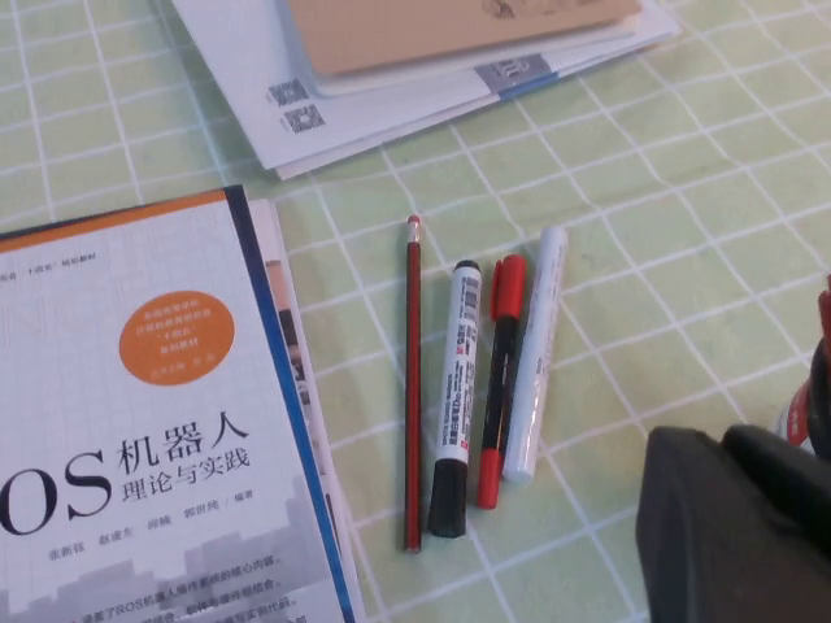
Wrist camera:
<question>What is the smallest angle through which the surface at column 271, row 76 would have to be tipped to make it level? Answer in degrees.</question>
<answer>1</answer>
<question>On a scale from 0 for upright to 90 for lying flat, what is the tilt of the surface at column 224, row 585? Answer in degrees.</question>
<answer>89</answer>
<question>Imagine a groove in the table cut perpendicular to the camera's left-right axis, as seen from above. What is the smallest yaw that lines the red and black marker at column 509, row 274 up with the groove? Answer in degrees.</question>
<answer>7</answer>
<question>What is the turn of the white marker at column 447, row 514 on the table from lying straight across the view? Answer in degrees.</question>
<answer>84</answer>
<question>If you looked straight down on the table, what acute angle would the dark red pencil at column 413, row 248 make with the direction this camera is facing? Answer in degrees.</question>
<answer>1</answer>
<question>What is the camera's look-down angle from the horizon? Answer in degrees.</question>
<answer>55</answer>
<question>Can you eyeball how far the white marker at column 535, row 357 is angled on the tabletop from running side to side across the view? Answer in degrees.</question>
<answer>78</answer>
